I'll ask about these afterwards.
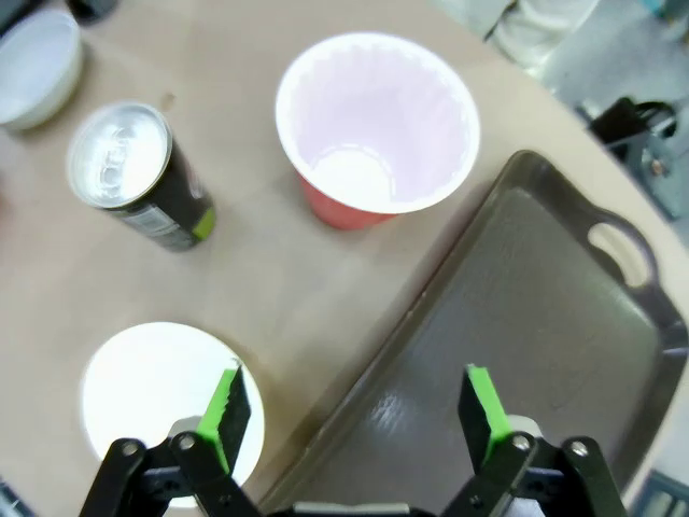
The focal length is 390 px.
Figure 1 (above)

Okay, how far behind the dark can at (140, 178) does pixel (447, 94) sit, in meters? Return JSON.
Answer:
{"value_m": 0.039}
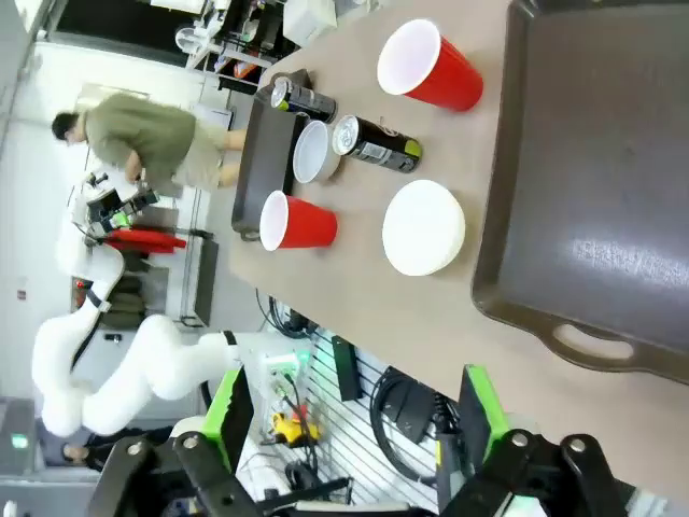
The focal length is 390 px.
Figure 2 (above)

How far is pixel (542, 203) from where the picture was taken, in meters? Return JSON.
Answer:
{"value_m": 0.363}
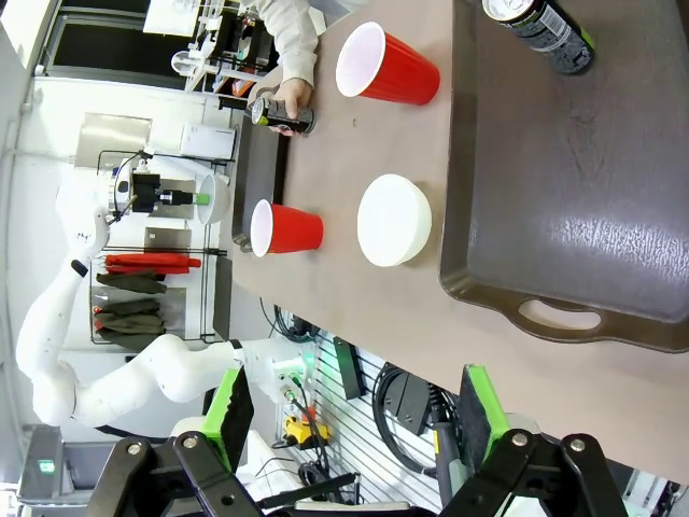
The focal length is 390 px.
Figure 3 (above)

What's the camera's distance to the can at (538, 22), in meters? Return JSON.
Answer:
{"value_m": 0.228}
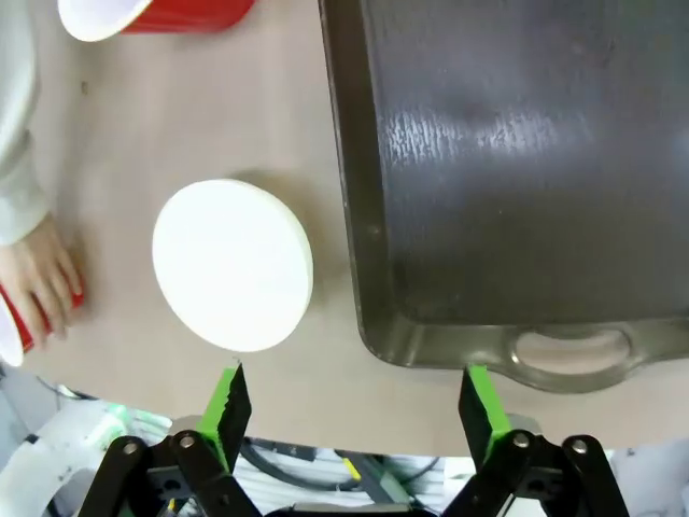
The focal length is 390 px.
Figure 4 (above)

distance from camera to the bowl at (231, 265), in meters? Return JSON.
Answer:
{"value_m": 0.230}
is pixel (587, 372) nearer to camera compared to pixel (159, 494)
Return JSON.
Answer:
{"value": false}
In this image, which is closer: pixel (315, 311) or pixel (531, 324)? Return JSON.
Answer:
{"value": "pixel (531, 324)"}
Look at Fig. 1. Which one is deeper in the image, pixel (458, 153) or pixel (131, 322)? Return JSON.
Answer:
{"value": "pixel (131, 322)"}
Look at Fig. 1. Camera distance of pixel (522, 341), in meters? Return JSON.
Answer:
{"value_m": 0.270}
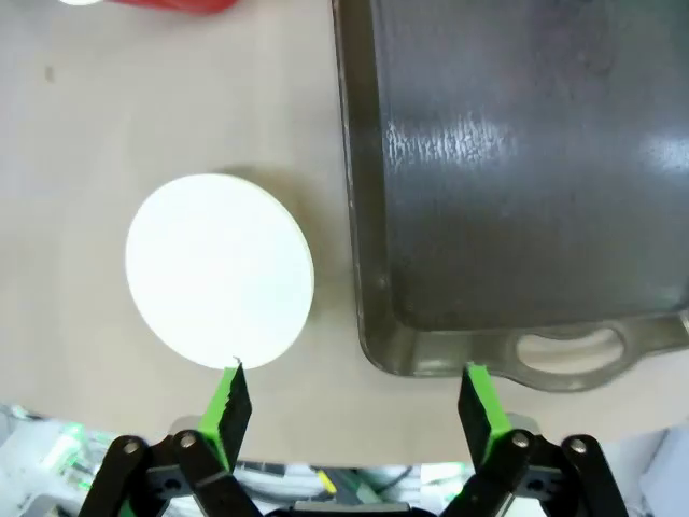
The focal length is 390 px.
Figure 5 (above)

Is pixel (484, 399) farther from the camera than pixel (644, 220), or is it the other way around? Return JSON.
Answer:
{"value": "pixel (644, 220)"}
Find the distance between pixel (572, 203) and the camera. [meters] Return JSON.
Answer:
{"value_m": 0.206}
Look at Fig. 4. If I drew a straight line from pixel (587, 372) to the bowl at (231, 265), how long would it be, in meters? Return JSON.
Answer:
{"value_m": 0.238}
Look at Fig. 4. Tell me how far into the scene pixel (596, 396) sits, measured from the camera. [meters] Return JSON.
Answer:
{"value_m": 0.242}
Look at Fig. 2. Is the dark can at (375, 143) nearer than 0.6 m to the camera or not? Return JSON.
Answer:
{"value": true}
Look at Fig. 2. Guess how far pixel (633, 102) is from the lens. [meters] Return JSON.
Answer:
{"value_m": 0.274}
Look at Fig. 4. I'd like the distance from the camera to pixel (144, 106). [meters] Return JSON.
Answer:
{"value_m": 0.259}
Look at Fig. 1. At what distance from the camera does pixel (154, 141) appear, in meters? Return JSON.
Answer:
{"value_m": 0.146}
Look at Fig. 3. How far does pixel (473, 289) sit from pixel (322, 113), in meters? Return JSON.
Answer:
{"value_m": 0.468}
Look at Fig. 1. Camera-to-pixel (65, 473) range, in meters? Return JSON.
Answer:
{"value_m": 0.215}
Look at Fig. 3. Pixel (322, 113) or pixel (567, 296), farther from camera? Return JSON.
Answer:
{"value": "pixel (322, 113)"}
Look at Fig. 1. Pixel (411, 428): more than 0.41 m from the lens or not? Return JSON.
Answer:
{"value": false}
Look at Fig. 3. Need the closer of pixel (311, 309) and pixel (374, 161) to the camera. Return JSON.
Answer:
{"value": "pixel (374, 161)"}
